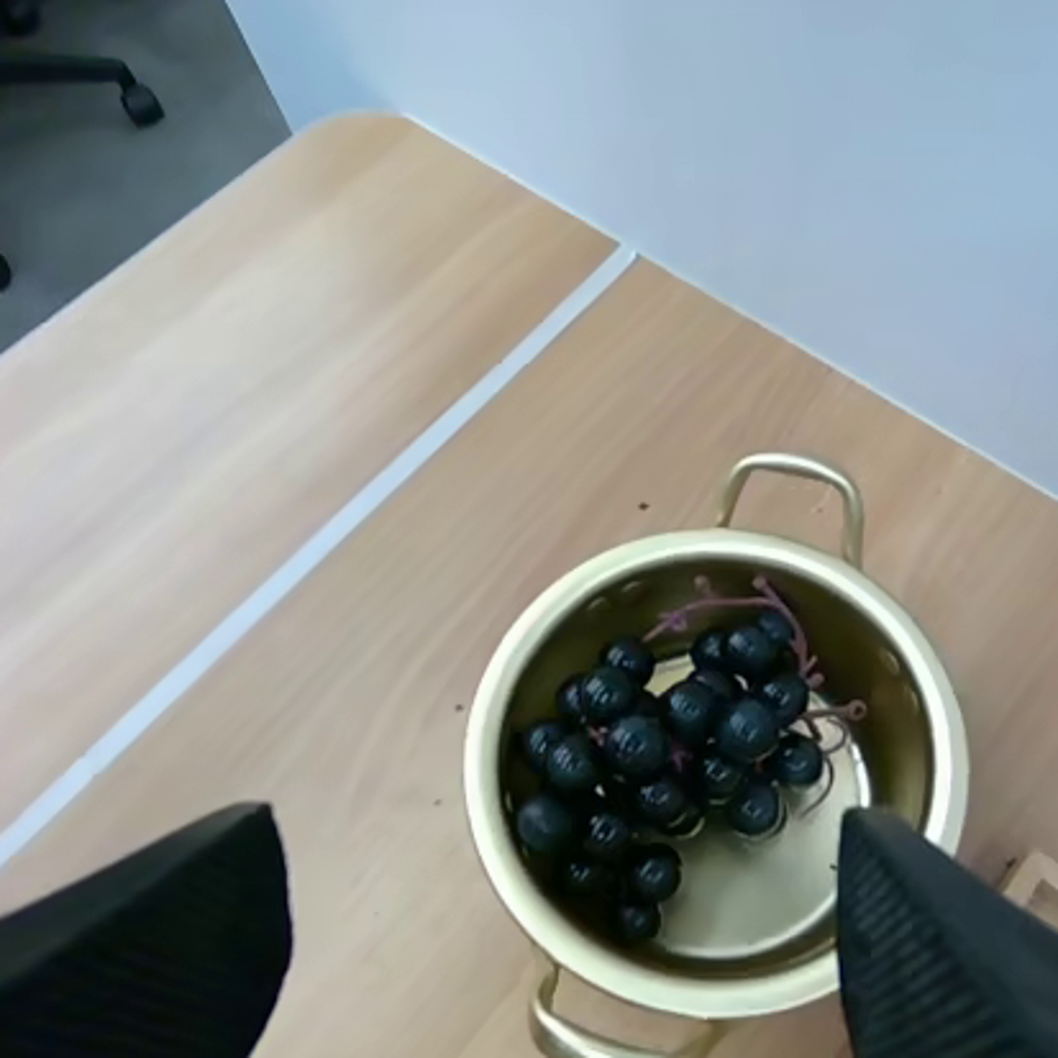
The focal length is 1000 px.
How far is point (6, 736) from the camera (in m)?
0.421
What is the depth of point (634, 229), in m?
0.515
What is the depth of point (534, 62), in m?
0.465
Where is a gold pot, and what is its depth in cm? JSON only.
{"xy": [749, 938], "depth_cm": 35.0}
